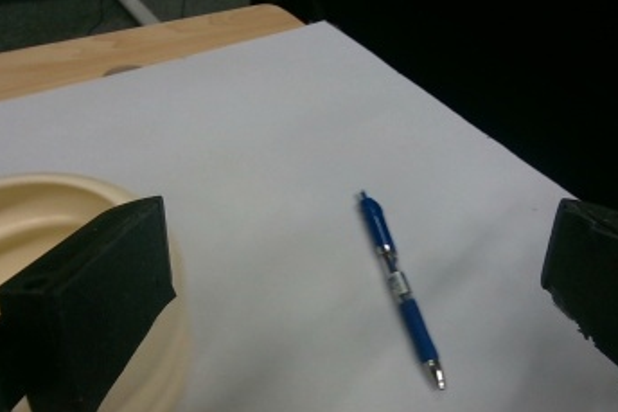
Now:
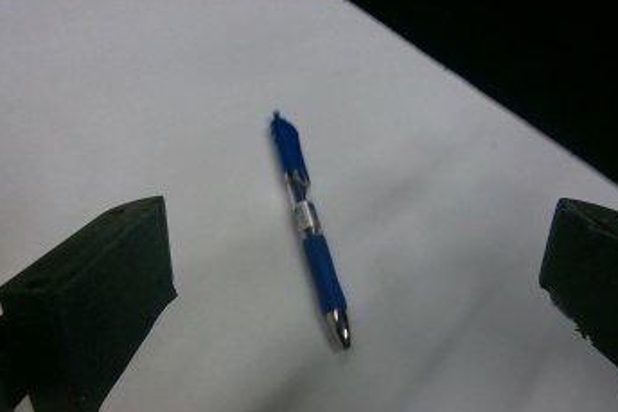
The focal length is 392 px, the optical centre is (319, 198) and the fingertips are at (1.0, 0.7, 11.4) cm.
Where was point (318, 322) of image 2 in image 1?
[418, 369]
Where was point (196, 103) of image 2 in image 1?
[300, 185]
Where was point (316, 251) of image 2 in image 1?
[410, 312]
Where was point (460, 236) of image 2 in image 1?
[516, 294]
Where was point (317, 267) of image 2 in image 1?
[412, 325]
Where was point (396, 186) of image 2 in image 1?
[462, 253]
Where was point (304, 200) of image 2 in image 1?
[397, 271]
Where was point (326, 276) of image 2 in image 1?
[420, 332]
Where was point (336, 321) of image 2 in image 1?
[432, 368]
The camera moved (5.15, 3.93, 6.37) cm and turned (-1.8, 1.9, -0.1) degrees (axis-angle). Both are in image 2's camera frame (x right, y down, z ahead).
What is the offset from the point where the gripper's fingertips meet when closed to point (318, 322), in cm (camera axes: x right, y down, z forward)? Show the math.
Same point in image 1: (418, 369)
Lens distortion: small
With the camera's turn undone = (418, 369) rotated by (1.8, -1.9, 0.1) degrees = (403, 353)
Shift in x = 403 − 318 = 85 px
Pixels from centre = 403 − 319 = 84 px
Depth = (focal length × move right − pixels from centre × move ahead) / shift = (392 × 5.15 − 84 × 6.37) / 85 = (2018.8 − 535.08) / 85 = 1483.72 / 85 = 17.5 cm
Right of the camera = (x − centre x) × depth / focal length = (318 − 319) × 17.5 / 392 = 0.0 cm
Down from the camera = (y − centre y) × depth / focal length = (322 − 198) × 17.5 / 392 = 5.5 cm
From the fingertips = (right, down, depth) − fingertips = (0.0, 5.5, 17.5) − (1.0, 0.7, 11.4) = (-1.0, 4.8, 6.1) cm
Would the fingertips close on that exact spot? no
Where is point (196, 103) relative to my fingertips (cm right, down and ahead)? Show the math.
Same point in image 1: (300, 185)
Lens distortion: small
With the camera's turn undone = (300, 185) rotated by (1.8, -1.9, 0.1) degrees = (287, 173)
Shift in x = 287 − 196 = 91 px
Pixels from centre = 287 − 319 = -32 px
Depth = (focal length × move right − pixels from centre × move ahead) / shift = (392 × 5.15 − (-32) × 6.37) / 91 = (2018.8 − (-203.84)) / 91 = 2222.64 / 91 = 24.4 cm
Right of the camera = (x − centre x) × depth / focal length = (196 − 319) × 24.4 / 392 = -7.7 cm
Down from the camera = (y − centre y) × depth / focal length = (103 − 198) × 24.4 / 392 = -5.9 cm
From the fingertips = (right, down, depth) − fingertips = (-7.7, -5.9, 24.4) − (1.0, 0.7, 11.4) = (-8.7, -6.6, 13.0) cm
Would the fingertips close on that exact spot? no
